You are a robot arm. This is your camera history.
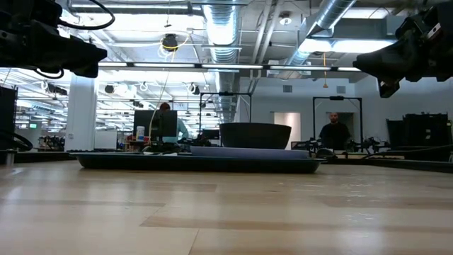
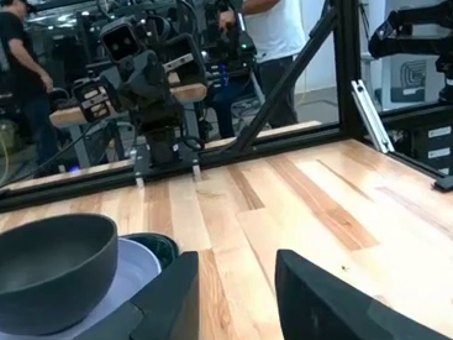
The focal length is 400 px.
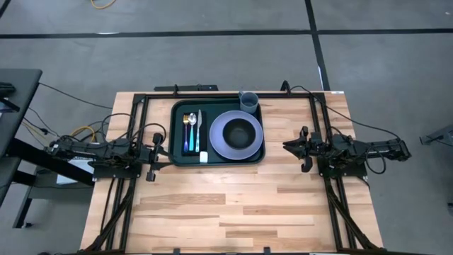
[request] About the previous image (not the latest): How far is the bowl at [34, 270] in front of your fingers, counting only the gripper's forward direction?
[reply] ~27.2 cm.
